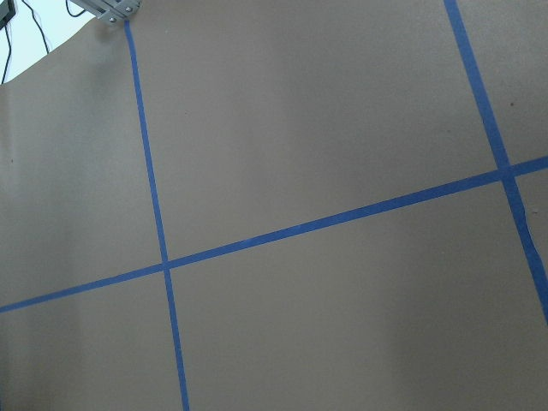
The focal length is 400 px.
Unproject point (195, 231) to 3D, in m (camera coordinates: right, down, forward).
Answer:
(-0.097, 0.034, 0.490)

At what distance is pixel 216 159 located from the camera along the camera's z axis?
19.10 inches

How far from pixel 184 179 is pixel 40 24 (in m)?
0.645

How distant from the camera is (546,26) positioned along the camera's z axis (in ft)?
1.102

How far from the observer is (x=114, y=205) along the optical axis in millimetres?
560

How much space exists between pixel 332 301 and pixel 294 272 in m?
0.051

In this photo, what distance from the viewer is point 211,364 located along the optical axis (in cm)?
46.3

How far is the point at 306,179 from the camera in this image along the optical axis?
0.427 meters

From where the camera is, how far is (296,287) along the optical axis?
42.2cm

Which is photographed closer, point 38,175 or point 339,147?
point 339,147

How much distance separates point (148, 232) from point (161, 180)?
72mm

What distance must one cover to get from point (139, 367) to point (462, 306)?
0.399 metres

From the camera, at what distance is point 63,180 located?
616mm

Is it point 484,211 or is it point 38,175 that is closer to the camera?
point 484,211

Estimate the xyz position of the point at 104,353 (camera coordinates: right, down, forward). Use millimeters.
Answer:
(-235, 206, 545)

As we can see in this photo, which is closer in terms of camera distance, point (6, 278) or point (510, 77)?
point (510, 77)

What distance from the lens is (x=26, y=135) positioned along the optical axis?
67.3 cm

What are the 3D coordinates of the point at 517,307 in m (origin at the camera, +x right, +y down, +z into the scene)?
(0.203, 0.086, 0.328)

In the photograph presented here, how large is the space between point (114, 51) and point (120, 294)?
354 mm

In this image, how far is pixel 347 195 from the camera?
405 millimetres

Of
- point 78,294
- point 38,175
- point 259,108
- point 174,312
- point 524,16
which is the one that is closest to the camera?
point 524,16

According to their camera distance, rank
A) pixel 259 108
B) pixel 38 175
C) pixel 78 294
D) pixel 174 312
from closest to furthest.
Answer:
pixel 259 108 → pixel 174 312 → pixel 78 294 → pixel 38 175

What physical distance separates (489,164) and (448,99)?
7.1 cm
